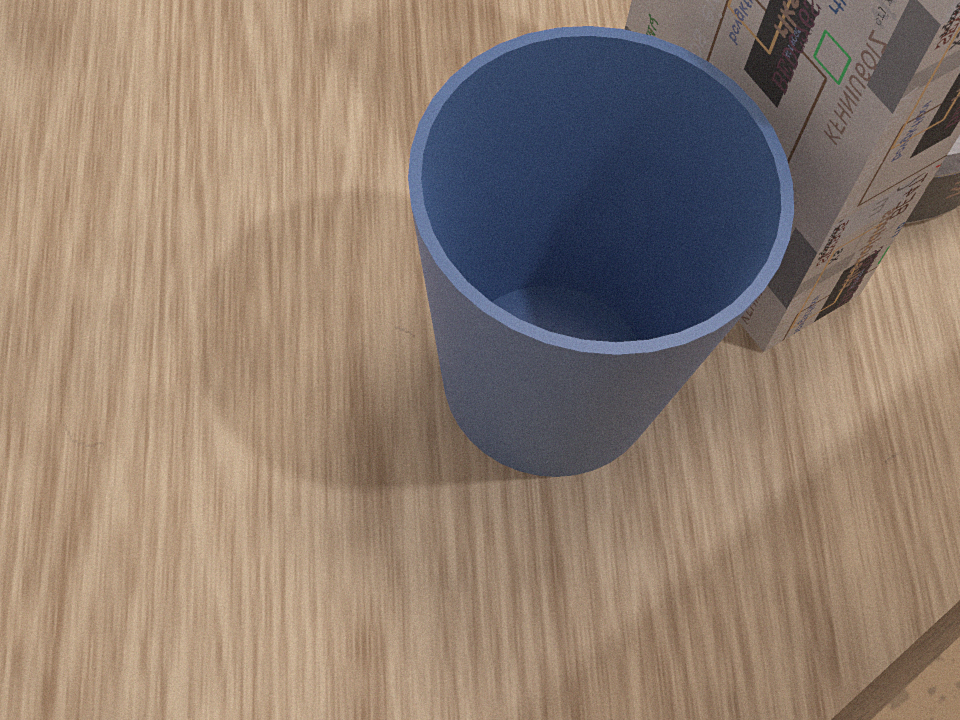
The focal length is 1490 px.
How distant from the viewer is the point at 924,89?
0.338m

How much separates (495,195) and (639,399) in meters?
0.075

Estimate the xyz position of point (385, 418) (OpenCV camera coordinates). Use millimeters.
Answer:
(-27, 17, 428)

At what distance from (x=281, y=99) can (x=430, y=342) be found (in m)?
0.098

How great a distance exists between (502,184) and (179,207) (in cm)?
11.1

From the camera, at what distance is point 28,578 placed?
40.0 centimetres

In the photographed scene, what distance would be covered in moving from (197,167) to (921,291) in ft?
0.743

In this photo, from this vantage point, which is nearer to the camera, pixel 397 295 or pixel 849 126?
pixel 849 126

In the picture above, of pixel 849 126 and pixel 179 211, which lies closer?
pixel 849 126

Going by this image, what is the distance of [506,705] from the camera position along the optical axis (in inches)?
15.51

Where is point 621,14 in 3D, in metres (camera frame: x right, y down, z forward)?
(0.047, -0.116, 0.500)

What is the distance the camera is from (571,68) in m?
0.372

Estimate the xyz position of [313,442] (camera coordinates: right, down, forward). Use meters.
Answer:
(-0.047, 0.023, 0.423)

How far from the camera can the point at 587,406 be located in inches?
14.20

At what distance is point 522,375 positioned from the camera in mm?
350

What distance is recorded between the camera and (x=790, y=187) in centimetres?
34.8

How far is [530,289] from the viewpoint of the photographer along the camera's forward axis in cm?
44.6

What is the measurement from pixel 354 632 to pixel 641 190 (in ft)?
0.464

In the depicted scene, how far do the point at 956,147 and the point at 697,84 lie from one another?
0.117 meters

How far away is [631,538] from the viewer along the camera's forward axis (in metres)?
0.417

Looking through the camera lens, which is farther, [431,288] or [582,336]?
[582,336]
